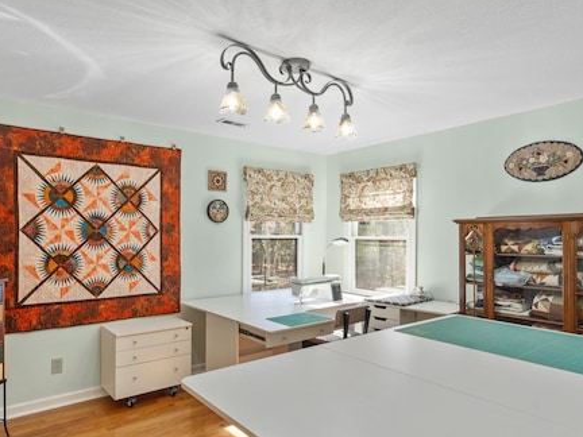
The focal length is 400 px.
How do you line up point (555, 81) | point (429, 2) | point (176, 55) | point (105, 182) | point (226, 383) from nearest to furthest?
point (226, 383) → point (429, 2) → point (176, 55) → point (555, 81) → point (105, 182)

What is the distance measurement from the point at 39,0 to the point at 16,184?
1.67 metres

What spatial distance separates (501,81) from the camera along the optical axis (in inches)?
105

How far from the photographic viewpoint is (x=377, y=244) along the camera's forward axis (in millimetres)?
4434

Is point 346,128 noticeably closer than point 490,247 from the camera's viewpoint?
Yes

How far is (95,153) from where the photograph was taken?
3216 mm

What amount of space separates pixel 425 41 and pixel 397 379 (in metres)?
1.63

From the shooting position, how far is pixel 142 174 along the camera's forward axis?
3449 millimetres

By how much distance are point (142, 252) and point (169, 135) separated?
3.57ft

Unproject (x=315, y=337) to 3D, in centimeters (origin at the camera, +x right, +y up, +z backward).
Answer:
(17, -90, -303)

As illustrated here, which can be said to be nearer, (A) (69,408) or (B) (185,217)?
(A) (69,408)

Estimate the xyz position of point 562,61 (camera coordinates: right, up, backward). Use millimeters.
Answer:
(1512, 879, -2375)

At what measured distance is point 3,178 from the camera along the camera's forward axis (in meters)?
2.83

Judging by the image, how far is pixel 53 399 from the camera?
9.77 ft

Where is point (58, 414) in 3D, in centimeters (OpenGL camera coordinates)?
(-174, -146, -289)

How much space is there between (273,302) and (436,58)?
2318 millimetres

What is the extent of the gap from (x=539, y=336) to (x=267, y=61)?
2.09 meters

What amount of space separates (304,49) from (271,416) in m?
1.77

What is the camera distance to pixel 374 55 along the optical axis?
2.26 m

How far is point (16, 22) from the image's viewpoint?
185 cm

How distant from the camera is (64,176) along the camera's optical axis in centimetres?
307

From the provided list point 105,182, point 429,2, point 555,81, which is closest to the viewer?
point 429,2

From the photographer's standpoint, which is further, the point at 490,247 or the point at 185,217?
the point at 185,217
